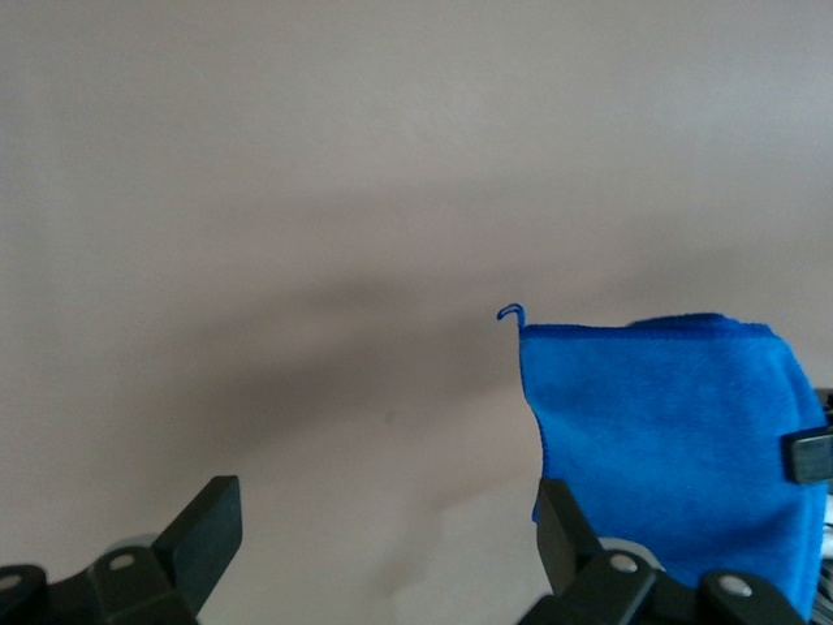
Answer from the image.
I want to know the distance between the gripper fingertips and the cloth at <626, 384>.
20 centimetres in a straight line.
